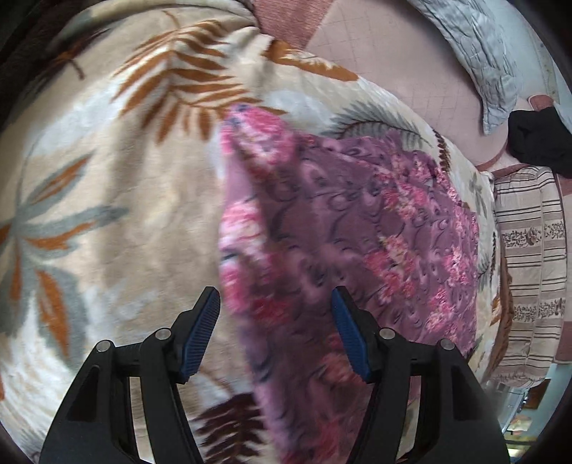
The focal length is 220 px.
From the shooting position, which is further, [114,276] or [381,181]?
[381,181]

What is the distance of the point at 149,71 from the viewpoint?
0.106m

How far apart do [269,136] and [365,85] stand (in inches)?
8.51

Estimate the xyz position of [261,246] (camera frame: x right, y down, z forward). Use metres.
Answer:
(-0.009, 0.005, 0.112)

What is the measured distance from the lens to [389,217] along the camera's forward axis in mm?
169

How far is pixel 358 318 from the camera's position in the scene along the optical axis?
0.086 m

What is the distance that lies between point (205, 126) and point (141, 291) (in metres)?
0.112

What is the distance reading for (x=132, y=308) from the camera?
94mm

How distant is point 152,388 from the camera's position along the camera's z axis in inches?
1.79

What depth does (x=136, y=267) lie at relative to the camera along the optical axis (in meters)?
0.100

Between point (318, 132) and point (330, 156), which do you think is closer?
point (330, 156)

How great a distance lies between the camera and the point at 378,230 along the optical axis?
0.532 ft

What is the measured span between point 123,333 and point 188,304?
0.141 feet

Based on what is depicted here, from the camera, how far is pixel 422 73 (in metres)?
0.216

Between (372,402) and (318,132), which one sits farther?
(318,132)

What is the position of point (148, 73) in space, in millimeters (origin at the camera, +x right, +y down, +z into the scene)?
(-95, -118, 105)

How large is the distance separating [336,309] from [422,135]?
0.321m

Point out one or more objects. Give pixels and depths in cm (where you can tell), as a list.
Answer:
- purple flowered cloth (358, 228): 15.1 cm
- grey pillow (479, 61)
- leaf-patterned blanket (107, 200): 9.5 cm
